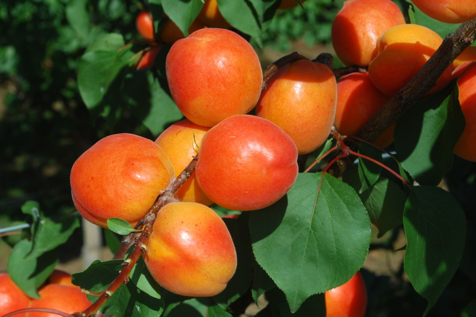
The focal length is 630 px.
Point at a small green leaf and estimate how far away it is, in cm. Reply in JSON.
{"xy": [119, 226], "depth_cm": 29.5}
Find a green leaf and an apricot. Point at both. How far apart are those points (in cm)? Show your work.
Green leaf: pixel (311, 236), depth ~ 33.3 cm
Apricot: pixel (119, 178), depth ~ 30.4 cm
Offset in the image plane ~ 10.0 cm
Depth offset = 33.3 - 30.4 = 2.9 cm
Straight-line distance = sqrt(offset in the image plane**2 + depth offset**2) = sqrt(10.0**2 + 2.9**2) = 10.4 cm
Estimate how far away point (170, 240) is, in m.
0.291
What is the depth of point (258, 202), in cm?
30.3
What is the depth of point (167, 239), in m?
0.291
